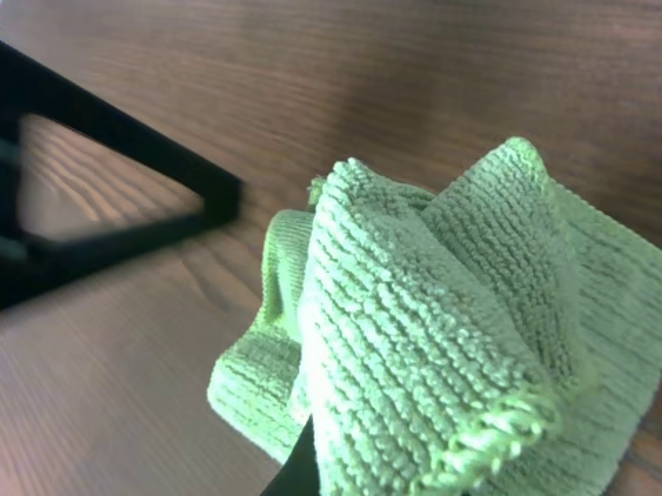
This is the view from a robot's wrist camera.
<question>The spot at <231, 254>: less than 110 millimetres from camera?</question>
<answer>Nope.</answer>
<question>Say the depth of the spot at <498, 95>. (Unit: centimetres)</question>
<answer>19.1 centimetres.</answer>
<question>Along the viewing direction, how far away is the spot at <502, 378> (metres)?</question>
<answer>0.066 metres.</answer>
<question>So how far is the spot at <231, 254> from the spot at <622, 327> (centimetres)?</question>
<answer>19.6 centimetres.</answer>
